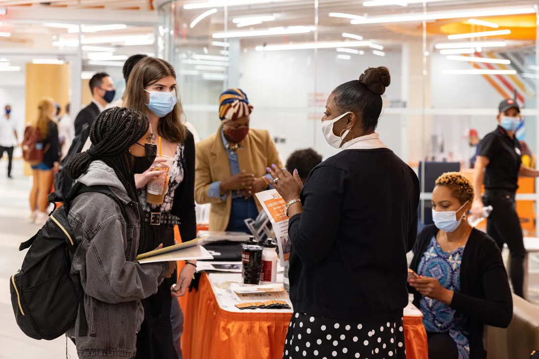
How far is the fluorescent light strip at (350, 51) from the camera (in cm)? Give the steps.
Edges: (336, 49), (364, 52)
True size: about 36.1 cm
Size in the image = sqrt((364 - 336)^2 + (52 - 49)^2) = 28 px
Focal length: about 580 px
Distance = focal length * true size / size in the image = 580 * 36.1 / 28 = 747.8 cm
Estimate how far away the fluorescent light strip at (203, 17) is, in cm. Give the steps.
Edges: (189, 26), (216, 8)
True size: about 44.2 cm
Size in the image = sqrt((216 - 189)^2 + (26 - 8)^2) = 32 px
Distance = focal length * true size / size in the image = 580 * 44.2 / 32 = 801.1 cm
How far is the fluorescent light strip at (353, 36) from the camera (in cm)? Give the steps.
Edges: (341, 34), (363, 38)
True size: about 27.9 cm
Size in the image = sqrt((363 - 341)^2 + (38 - 34)^2) = 22 px
Distance = focal length * true size / size in the image = 580 * 27.9 / 22 = 735.5 cm
